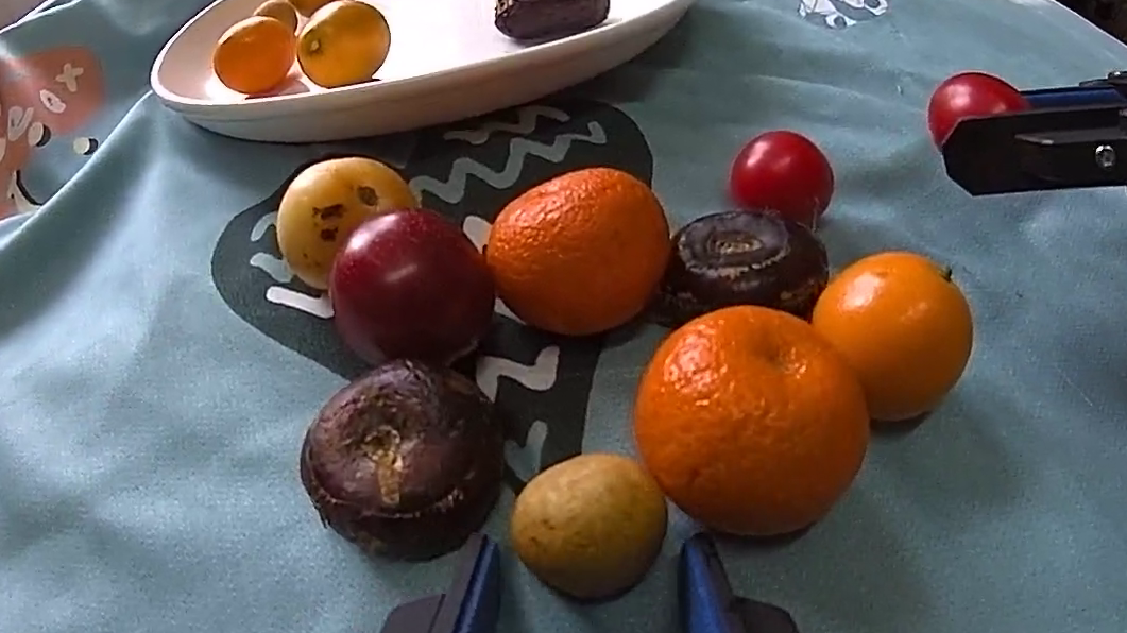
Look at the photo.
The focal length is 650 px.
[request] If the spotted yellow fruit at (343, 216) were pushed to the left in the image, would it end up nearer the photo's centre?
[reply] no
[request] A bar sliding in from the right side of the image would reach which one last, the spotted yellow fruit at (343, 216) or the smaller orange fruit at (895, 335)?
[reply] the spotted yellow fruit
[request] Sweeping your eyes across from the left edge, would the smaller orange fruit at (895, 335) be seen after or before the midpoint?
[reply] after
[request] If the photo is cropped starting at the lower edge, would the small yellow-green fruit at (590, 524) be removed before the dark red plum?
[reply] yes
